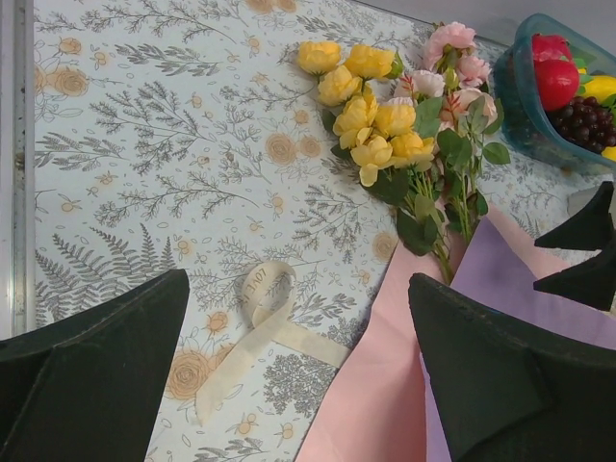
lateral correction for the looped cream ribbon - Left
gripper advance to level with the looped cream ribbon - 9 centimetres
